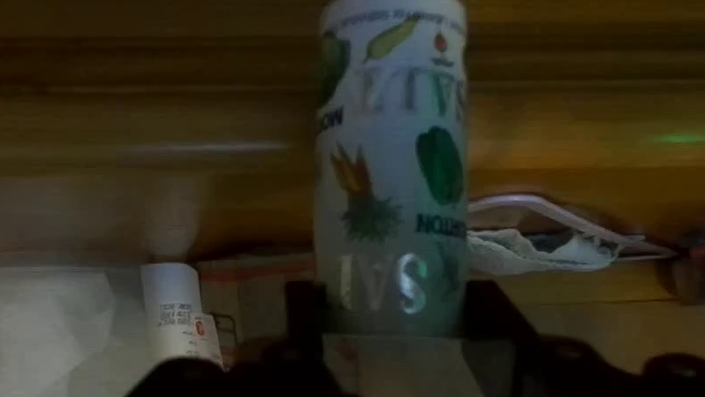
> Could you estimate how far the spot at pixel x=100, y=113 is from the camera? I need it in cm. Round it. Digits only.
25
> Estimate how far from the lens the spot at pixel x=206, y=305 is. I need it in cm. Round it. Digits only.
51
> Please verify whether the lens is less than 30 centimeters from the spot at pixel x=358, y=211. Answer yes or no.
Yes.
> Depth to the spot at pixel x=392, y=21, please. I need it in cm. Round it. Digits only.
16
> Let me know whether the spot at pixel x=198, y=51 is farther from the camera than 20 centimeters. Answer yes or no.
Yes.
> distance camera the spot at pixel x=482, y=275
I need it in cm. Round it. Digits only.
64
